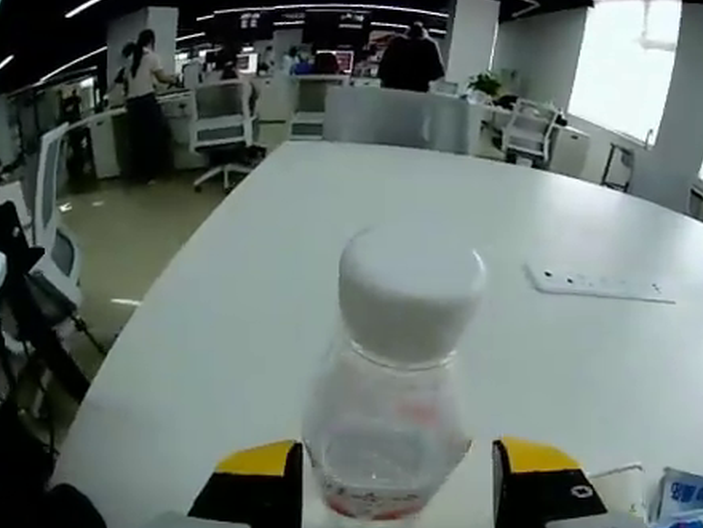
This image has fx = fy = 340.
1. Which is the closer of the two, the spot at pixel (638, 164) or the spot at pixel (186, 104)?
the spot at pixel (638, 164)
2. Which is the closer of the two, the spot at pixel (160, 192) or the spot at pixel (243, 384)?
the spot at pixel (243, 384)
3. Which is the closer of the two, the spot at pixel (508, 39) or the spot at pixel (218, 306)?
the spot at pixel (218, 306)
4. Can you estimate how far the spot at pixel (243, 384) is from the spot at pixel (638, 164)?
approx. 163.6 centimeters
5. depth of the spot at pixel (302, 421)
approx. 21.5 centimeters
